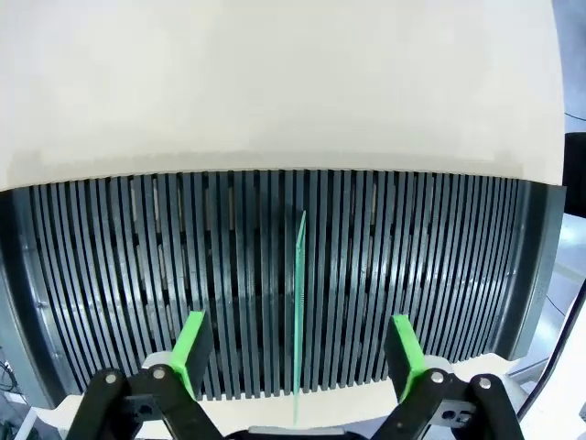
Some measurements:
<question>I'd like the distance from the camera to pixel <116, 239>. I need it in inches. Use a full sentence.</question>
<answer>From the lens, pixel <116, 239> is about 8 in away.</answer>
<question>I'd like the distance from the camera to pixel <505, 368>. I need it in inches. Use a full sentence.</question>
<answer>From the lens, pixel <505, 368> is about 13 in away.</answer>
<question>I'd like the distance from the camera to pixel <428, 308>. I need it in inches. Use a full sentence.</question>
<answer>From the lens, pixel <428, 308> is about 10 in away.</answer>
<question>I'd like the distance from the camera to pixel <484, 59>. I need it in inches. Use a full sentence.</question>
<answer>From the lens, pixel <484, 59> is about 9 in away.</answer>
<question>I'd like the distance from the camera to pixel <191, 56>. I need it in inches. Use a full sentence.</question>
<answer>From the lens, pixel <191, 56> is about 8 in away.</answer>
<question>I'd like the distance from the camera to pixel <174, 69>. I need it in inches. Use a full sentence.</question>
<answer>From the lens, pixel <174, 69> is about 8 in away.</answer>
